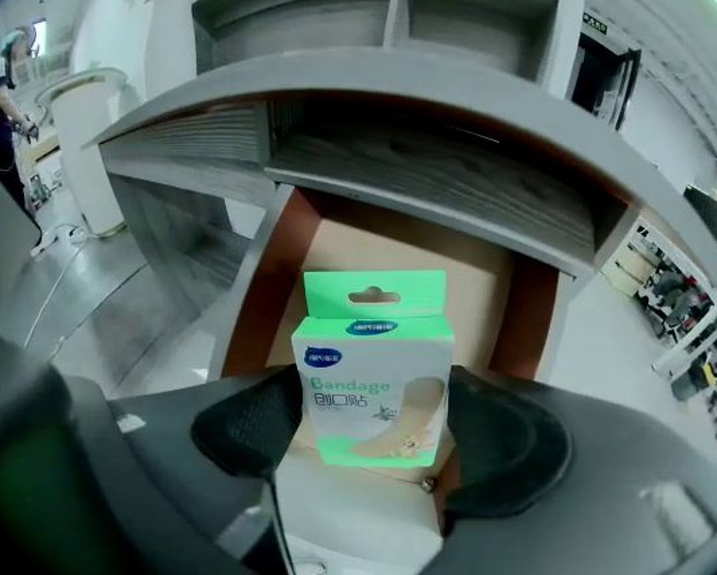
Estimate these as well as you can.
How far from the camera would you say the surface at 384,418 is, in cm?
8.2 centimetres
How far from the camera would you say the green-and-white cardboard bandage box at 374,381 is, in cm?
7.7 centimetres
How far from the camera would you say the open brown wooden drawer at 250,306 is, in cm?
12.2 centimetres
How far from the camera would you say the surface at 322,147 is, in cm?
11.7 centimetres
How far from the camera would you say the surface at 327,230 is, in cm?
17.0 centimetres
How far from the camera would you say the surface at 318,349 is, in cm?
7.7 centimetres
